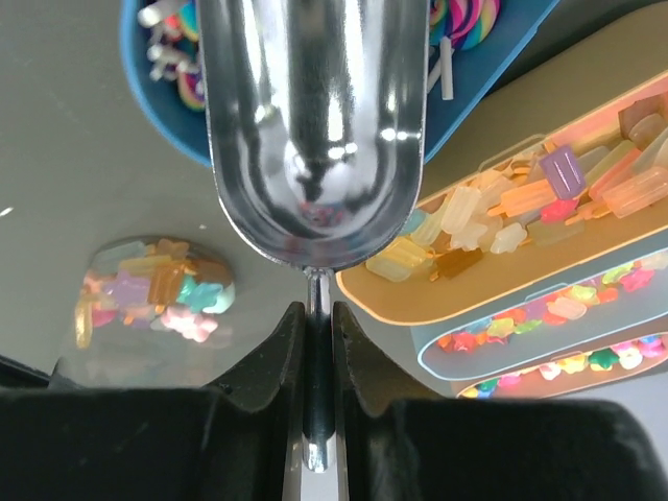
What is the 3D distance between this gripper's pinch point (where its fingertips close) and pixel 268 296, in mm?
134

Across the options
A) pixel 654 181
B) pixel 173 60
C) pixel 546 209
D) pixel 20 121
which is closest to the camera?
pixel 173 60

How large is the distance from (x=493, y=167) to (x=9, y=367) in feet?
1.252

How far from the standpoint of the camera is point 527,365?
0.329 meters

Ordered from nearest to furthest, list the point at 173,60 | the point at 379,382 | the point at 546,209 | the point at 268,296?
the point at 379,382, the point at 173,60, the point at 546,209, the point at 268,296

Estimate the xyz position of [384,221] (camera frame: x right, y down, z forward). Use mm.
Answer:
(13, -9, 109)

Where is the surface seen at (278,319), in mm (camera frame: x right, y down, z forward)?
(-41, 48, 302)

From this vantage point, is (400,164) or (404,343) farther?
(404,343)

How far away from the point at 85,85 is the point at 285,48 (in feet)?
0.337

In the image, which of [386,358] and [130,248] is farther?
[130,248]

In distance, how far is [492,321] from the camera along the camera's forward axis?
1.010 feet

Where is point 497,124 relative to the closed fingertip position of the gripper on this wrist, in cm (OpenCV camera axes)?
(6.7, -7.1, 0.9)

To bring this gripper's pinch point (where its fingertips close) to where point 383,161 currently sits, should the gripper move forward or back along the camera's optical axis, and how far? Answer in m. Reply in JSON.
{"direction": "back", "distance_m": 0.045}

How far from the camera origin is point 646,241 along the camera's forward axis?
0.219m

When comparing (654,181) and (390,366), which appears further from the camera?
(654,181)

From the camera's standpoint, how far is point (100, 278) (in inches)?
8.36

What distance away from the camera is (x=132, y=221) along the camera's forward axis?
0.207 meters

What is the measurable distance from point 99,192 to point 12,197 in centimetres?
3.8

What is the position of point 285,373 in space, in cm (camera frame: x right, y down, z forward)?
(-1.0, 2.5, 8.6)

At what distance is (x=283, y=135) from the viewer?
0.100m

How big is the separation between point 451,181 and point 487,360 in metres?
0.221

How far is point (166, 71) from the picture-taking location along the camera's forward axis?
0.444 feet

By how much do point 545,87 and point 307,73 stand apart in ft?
0.354

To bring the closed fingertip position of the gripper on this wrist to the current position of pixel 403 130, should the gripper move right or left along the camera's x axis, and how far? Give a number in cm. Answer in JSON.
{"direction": "right", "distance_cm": 2.1}

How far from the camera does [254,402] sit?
0.067 m

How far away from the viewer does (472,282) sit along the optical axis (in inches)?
9.51

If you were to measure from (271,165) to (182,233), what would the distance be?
0.438ft
